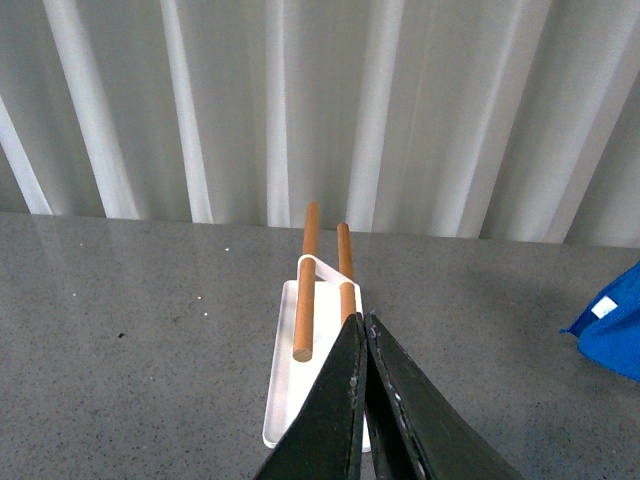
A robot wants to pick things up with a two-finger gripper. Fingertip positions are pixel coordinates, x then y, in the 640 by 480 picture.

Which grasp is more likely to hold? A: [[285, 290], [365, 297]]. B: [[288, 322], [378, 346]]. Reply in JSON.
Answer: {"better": "A", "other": "off_balance"}

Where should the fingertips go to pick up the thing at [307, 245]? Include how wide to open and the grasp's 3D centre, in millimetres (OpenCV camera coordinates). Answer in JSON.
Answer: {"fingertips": [[285, 284], [364, 304]], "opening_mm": 81, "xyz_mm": [4, 46, 385]}

